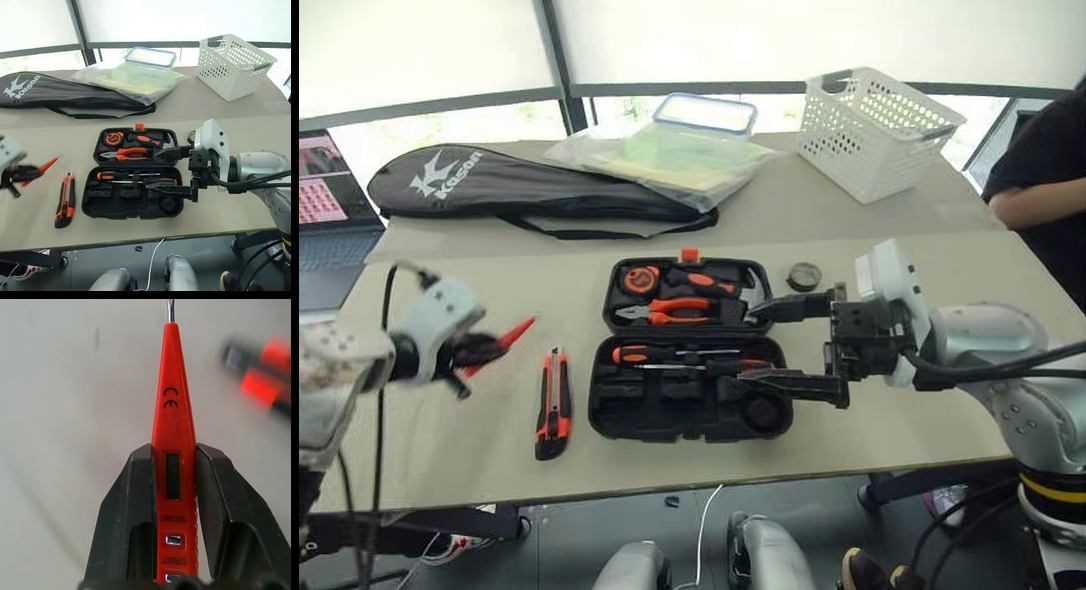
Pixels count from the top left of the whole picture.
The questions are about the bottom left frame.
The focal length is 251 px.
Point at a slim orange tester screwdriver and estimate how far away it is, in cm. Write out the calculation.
Location: (173, 432)
Edges: (152, 436), (195, 435)
Size in the image = √((195 - 152)² + (436 - 435)²) = 43 px
True size ≈ 1.6 cm
Distance from the camera = focal length × true size / size in the image = 251 × 1.6 / 43 = 9.3 cm
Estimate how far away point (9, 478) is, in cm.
14.8
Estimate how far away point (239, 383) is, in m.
0.127
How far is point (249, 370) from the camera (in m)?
0.124
